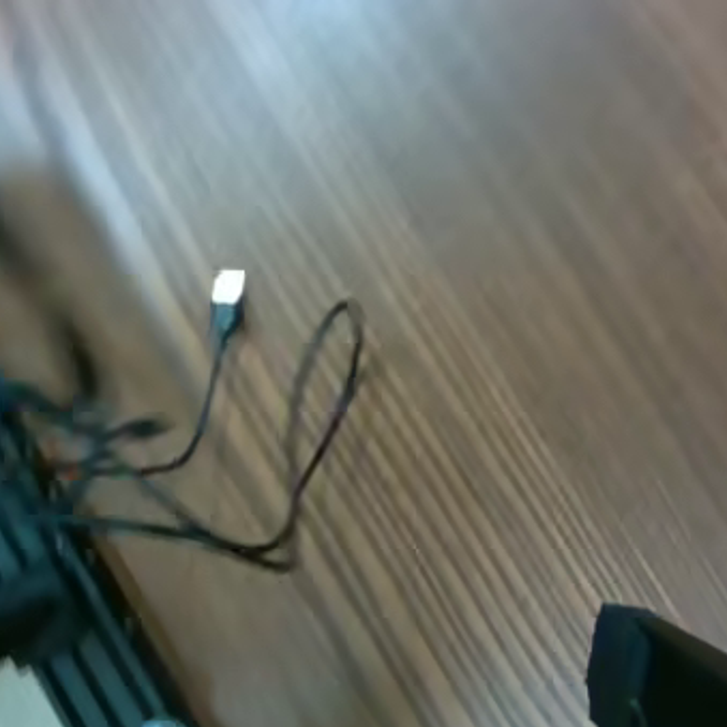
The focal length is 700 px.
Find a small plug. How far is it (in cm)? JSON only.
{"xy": [228, 286], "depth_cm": 34.7}
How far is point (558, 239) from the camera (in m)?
0.310
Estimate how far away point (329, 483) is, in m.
0.339
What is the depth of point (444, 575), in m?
0.328
